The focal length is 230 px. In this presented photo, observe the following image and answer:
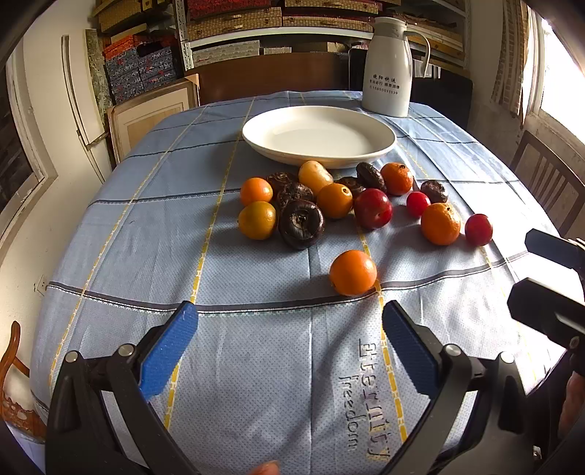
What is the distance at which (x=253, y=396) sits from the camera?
12.4 cm

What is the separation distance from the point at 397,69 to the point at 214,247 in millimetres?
602

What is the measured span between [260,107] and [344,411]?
0.67 metres

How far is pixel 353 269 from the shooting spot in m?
0.16

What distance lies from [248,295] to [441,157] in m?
0.43

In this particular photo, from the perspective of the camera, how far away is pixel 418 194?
0.23 meters

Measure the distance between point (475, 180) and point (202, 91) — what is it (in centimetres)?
135.8

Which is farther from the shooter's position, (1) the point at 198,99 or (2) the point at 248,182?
(1) the point at 198,99

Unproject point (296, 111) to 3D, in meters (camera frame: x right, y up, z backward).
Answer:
(0.015, 0.274, -0.420)

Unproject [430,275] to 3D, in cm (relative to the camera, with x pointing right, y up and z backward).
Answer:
(13.4, -3.3, -18.1)

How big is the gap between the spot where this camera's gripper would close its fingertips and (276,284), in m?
0.06

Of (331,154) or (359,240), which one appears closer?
(359,240)

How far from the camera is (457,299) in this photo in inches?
6.31

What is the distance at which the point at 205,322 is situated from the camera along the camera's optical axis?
16.5 cm

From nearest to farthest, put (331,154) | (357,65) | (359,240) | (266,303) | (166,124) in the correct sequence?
1. (266,303)
2. (359,240)
3. (331,154)
4. (166,124)
5. (357,65)

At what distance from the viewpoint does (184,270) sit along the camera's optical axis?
0.20 metres

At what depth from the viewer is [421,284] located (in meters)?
0.18

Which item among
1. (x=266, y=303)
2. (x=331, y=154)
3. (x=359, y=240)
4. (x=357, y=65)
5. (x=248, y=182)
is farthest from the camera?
(x=357, y=65)

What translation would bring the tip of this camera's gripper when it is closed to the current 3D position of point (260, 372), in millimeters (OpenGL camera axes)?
(-20, -57, -7)

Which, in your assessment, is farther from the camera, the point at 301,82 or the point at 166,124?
the point at 301,82

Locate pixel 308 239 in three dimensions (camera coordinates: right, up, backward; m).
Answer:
(0.017, 0.001, -0.201)

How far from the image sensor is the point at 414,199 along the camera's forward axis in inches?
9.02

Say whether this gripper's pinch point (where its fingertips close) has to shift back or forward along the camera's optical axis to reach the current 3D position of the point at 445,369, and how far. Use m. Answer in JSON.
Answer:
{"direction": "back", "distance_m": 0.074}

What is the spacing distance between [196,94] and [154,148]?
0.87 meters

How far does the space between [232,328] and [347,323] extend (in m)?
0.09

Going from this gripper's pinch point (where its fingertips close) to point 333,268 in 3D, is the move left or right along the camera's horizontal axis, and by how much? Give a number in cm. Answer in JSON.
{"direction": "right", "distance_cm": 3.4}

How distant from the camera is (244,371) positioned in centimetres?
13.7
